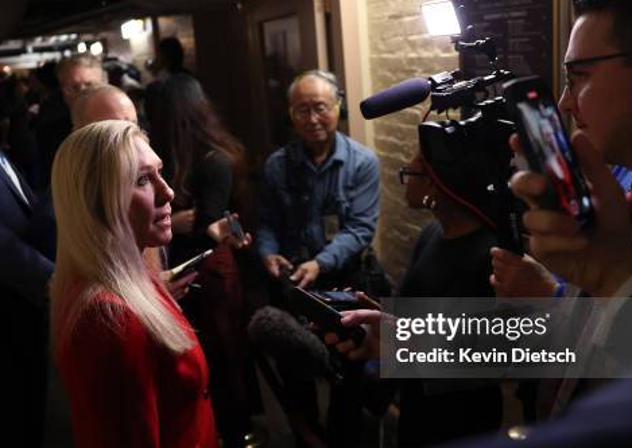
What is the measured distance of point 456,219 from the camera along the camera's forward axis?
1814 mm

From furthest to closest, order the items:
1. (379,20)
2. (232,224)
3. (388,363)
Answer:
(379,20) → (232,224) → (388,363)

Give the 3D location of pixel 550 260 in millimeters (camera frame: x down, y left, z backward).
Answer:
(41, -261, -763)

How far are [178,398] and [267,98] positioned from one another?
335 cm

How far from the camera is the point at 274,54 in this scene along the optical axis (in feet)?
14.1

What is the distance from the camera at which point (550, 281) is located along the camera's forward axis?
116 cm

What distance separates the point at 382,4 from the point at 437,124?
2273 millimetres

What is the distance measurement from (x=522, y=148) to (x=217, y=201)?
6.97ft

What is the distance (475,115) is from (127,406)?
0.88 metres

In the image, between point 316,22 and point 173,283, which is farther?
point 316,22

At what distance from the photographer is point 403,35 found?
126 inches

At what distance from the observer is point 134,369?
1321mm

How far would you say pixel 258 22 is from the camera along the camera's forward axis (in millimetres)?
4445

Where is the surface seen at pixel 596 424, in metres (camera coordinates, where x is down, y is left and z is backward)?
(0.10, -0.13, -0.33)

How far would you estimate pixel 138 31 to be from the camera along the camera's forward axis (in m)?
7.33

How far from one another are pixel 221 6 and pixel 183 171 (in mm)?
2694

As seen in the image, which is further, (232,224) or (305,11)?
(305,11)

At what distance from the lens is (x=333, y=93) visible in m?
2.97

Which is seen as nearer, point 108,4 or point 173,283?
point 173,283

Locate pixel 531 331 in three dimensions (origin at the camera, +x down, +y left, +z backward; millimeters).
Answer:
(219, -436, -1380)

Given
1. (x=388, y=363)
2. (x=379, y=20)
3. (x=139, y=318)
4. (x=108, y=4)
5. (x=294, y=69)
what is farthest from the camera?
(x=108, y=4)

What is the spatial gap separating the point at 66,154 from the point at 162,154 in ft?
4.72

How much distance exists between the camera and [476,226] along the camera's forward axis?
179cm
